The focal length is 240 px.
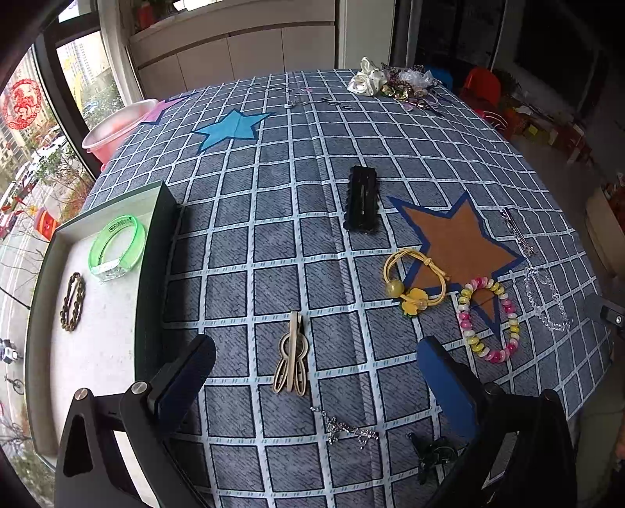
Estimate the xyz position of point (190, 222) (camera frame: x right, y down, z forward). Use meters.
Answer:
(-0.122, -0.044, 0.209)

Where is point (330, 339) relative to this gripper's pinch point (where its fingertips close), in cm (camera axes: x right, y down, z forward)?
(1.0, 1.3, 2.6)

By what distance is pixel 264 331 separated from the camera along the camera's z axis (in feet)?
0.524

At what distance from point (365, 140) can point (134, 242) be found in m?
0.284

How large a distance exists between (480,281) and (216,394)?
8.62 inches

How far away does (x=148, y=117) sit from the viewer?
1.222 ft

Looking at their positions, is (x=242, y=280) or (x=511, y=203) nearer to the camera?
(x=242, y=280)

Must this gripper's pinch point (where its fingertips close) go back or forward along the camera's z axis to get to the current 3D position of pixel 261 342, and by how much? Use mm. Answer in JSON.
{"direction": "forward", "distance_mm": 25}

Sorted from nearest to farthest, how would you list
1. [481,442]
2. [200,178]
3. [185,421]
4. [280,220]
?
1. [481,442]
2. [185,421]
3. [280,220]
4. [200,178]

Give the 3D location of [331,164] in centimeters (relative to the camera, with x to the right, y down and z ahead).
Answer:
(1.7, -11.0, 24.1)

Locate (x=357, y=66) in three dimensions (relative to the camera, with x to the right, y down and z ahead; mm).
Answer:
(227, -1082, 951)

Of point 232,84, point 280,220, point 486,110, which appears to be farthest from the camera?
point 486,110

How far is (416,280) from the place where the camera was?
176mm

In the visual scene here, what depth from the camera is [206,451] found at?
116 mm

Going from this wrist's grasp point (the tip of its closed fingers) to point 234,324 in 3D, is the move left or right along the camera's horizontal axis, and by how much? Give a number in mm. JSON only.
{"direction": "left", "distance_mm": 58}

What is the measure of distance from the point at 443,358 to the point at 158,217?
0.747 feet

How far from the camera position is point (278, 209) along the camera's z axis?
0.695 feet

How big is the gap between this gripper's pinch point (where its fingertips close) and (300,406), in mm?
55

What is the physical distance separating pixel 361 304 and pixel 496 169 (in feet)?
0.995

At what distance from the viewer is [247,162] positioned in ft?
0.817

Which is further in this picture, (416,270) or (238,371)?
(416,270)

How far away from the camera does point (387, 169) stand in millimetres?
240

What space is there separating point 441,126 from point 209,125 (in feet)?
1.229

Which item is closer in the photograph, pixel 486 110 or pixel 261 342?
pixel 261 342

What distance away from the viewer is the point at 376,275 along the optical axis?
0.179 metres

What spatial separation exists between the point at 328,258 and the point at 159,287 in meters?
0.140

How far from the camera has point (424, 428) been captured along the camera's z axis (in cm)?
12.4
